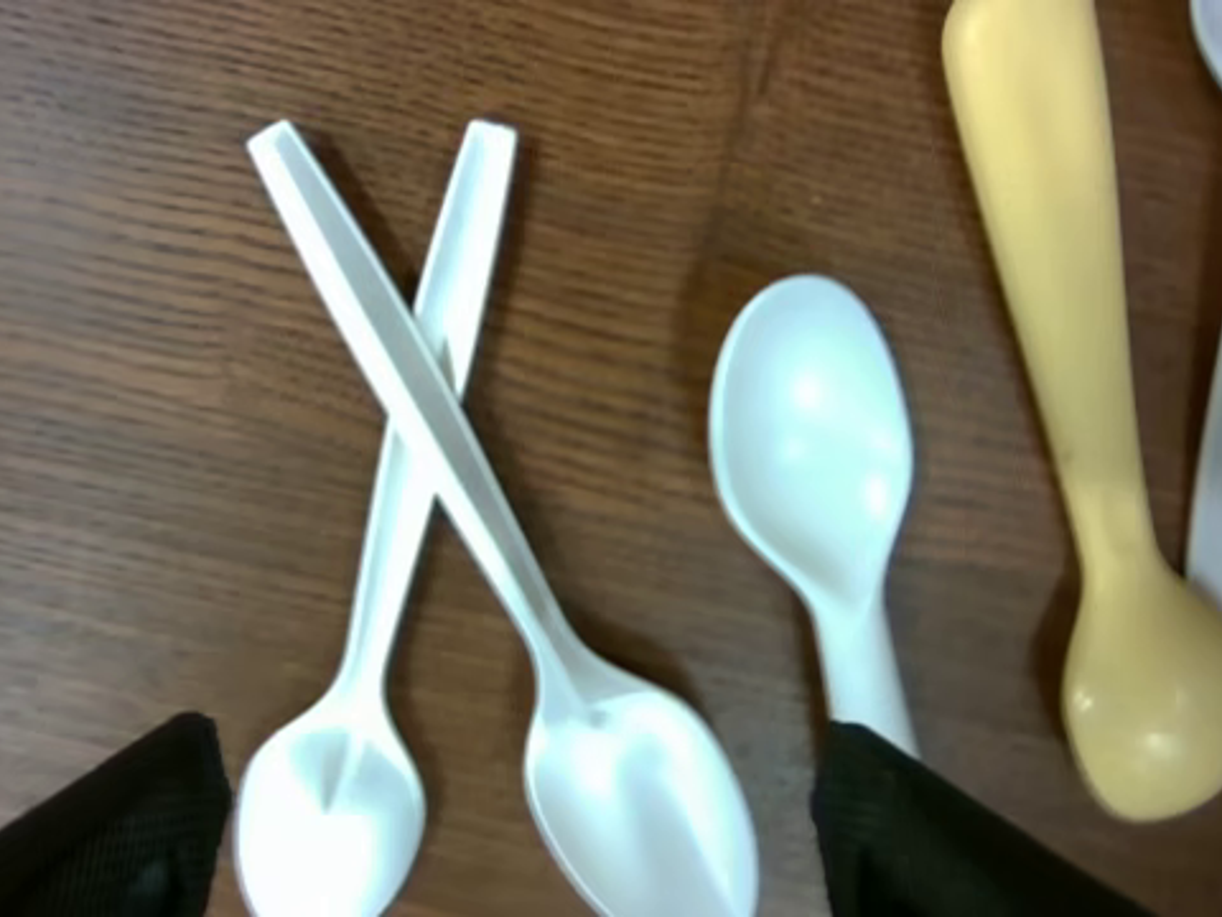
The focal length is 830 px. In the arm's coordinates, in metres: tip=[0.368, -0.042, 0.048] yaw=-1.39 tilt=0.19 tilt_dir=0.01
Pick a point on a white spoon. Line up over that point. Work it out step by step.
White spoon: at (810, 419)
Going straight down, the gripper lands at: (508, 584)
Offset right in the picture ≈ 0.050 m
Offset up in the picture ≈ 0.029 m
Picture right, in the arm's axes = (cos(yaw), sin(yaw)) = (cos(-1.39), sin(-1.39)) = (0.180, -0.984)
Picture up, in the arm's axes = (-sin(yaw), cos(yaw)) = (0.984, 0.180)
Move = offset right × picture right + offset up × picture up = 0.050 × (0.180, -0.984) + 0.029 × (0.984, 0.180) = (0.038, -0.044) m
Goal = tip + move = (0.368, -0.042) + (0.038, -0.044) = (0.406, -0.086) m
Length of the move = √(0.038² + (-0.044)²) = 0.058 m
Lined up before moving (within 0.02 m)? 0.058 ≥ 0.02, so no
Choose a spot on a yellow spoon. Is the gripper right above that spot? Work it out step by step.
Yellow spoon: at (1162, 678)
Going straight down, the gripper lands at: (508, 584)
Offset right in the picture ≈ 0.117 m
Offset up in the picture ≈ -0.017 m
Picture right, in the arm's axes = (cos(yaw), sin(yaw)) = (cos(-1.39), sin(-1.39)) = (0.180, -0.984)
Picture up, in the arm's axes = (-sin(yaw), cos(yaw)) = (0.984, 0.180)
Move = offset right × picture right + offset up × picture up = 0.117 × (0.180, -0.984) + (-0.017) × (0.984, 0.180) = (0.004, -0.118) m
Goal = tip + move = (0.368, -0.042) + (0.004, -0.118) = (0.372, -0.160) m
Length of the move = √(0.004² + (-0.118)²) = 0.118 m
Lined up (within 0.02 m)? 0.118 ≥ 0.02, so no
